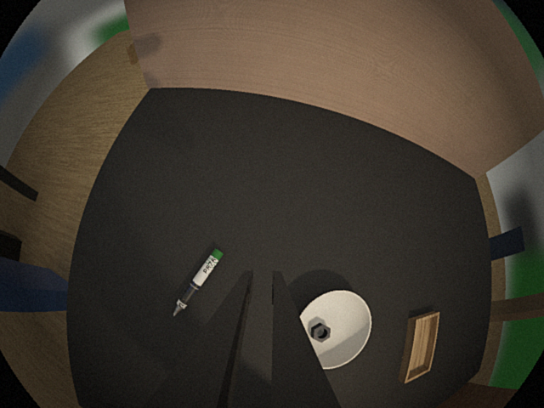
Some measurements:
Find the depth of the nut @ (323,335).
=> 28.7 centimetres.
Relative to the bowl @ (342,324), how far back does point (70,146) sit?
=> 81.5 centimetres.
What distance is there between point (287,137) and the bowl @ (342,324)?
=> 43.1 centimetres.
So how far away from us is the marker @ (198,280) in this picture?
=> 28.8 centimetres.
Please verify whether the lens is less than 80 centimetres from point (235,161). Yes or no?
=> Yes.
I need to know: is the tray @ (421,346) over 23 centimetres from the camera? Yes or no?
=> Yes.
Please determine how far apart the nut @ (323,335) and the tray @ (421,346) are.
=> 32.3 centimetres.
Compute the depth of point (337,305) in camera coordinates.
=> 31.4 centimetres.
